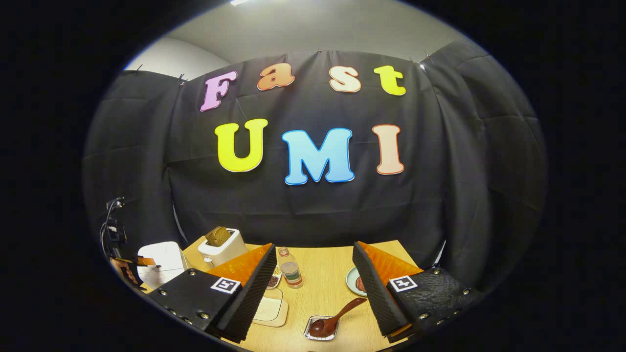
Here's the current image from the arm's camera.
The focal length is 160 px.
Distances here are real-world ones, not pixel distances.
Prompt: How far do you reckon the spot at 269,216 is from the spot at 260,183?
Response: 0.198 metres.

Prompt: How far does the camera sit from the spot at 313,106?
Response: 0.745 metres.

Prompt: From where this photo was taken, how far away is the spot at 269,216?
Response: 0.780 metres.

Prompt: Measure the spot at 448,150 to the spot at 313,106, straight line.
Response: 0.819 metres.

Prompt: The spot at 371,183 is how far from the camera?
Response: 0.754 metres.

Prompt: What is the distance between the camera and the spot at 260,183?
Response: 0.771 metres.

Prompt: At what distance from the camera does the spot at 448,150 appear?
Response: 0.660 metres.

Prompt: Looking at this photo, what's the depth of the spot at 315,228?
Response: 0.777 metres.

